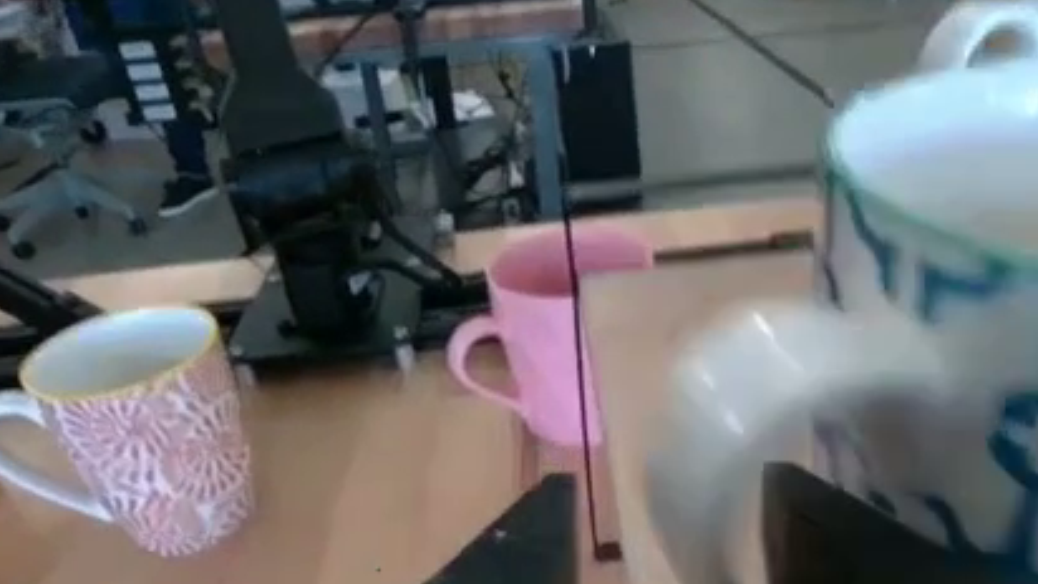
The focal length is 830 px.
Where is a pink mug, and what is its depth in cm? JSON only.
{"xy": [527, 325], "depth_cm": 40.8}
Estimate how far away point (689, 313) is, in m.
0.273
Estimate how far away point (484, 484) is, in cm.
43.6
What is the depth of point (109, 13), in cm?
169.8
